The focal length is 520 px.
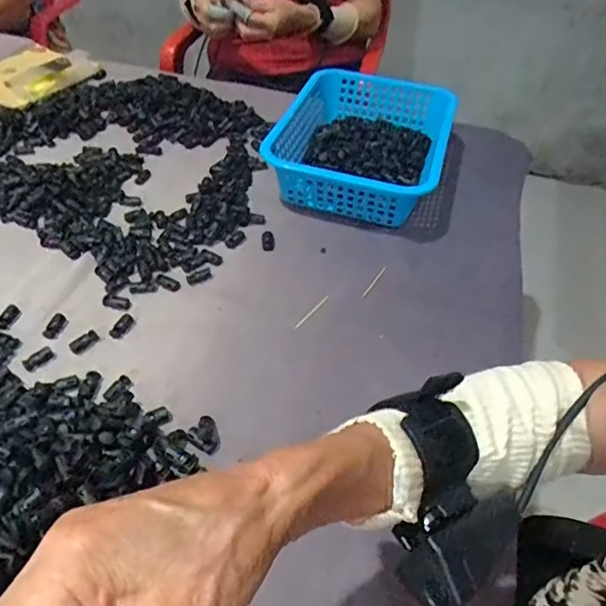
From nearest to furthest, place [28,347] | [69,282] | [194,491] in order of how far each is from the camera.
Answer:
[194,491], [28,347], [69,282]

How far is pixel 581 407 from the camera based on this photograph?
0.955 ft

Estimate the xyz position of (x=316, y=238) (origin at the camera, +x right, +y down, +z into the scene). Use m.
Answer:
(0.017, -0.081, 0.659)

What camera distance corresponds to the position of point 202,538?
176 millimetres

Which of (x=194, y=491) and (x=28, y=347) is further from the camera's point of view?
(x=28, y=347)

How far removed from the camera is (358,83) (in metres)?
0.82

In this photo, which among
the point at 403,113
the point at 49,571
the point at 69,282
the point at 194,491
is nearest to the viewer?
the point at 49,571

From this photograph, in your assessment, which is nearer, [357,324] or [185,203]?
[357,324]

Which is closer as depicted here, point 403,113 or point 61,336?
point 61,336

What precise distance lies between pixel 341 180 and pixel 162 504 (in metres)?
0.51

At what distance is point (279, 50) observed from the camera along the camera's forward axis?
3.227 ft

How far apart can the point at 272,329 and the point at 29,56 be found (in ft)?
2.53

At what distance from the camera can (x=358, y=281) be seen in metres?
0.61

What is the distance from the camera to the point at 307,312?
1.893 feet

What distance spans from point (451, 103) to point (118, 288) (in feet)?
1.81

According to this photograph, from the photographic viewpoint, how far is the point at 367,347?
1.823 ft

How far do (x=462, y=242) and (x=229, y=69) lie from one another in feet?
2.27

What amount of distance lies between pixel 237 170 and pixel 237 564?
2.058 ft

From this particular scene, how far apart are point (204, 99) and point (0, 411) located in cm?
60.0

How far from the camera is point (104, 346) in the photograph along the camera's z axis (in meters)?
0.52

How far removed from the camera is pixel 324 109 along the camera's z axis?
2.818 ft

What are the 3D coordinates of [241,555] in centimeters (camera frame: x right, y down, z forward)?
(-2.1, 8.5, 17.8)

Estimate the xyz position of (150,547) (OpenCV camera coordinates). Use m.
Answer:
(-0.050, 0.080, 0.171)
